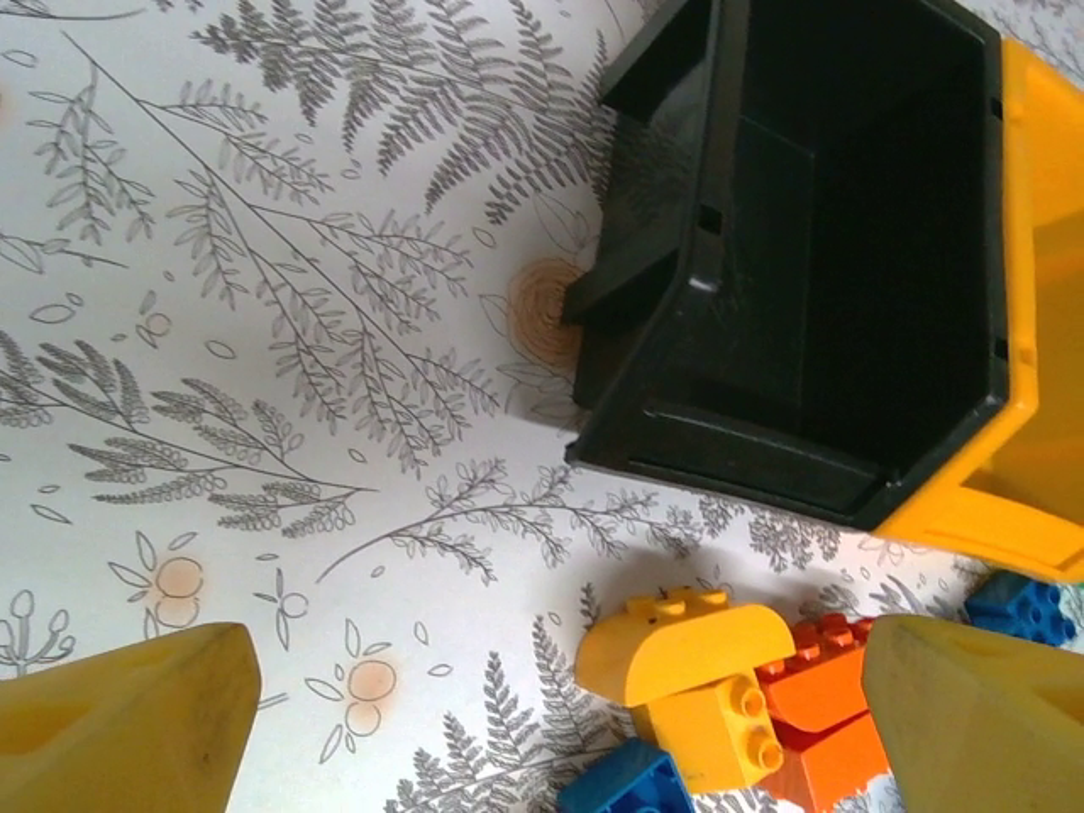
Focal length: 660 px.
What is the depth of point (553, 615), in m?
0.209
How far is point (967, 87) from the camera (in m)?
0.231
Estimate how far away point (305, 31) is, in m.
0.209
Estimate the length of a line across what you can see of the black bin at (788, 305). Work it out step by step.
Physical span ~ 13.1 cm
Edge pixels: (597, 265), (1003, 265)
Span in the image = 1003 - 597 = 406 px
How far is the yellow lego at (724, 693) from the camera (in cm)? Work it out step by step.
Physical span ~ 6.1 cm
Edge pixels: (628, 600), (778, 745)
Span in the image = sqrt((778 - 628)**2 + (745 - 600)**2) = 209 px
Distance from the camera = focal length * physical span / span in the image = 660 * 6.1 / 209 = 19.3 cm
